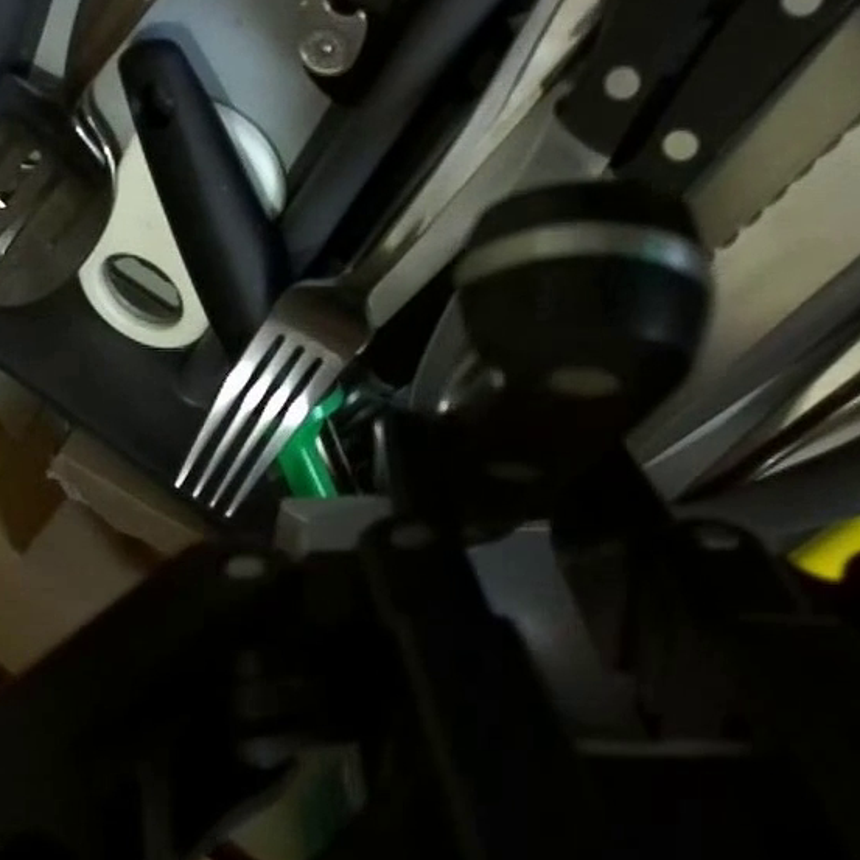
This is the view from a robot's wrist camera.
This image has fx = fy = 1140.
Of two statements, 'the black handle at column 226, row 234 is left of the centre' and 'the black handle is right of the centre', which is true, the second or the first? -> the first
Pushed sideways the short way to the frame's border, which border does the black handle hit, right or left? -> left
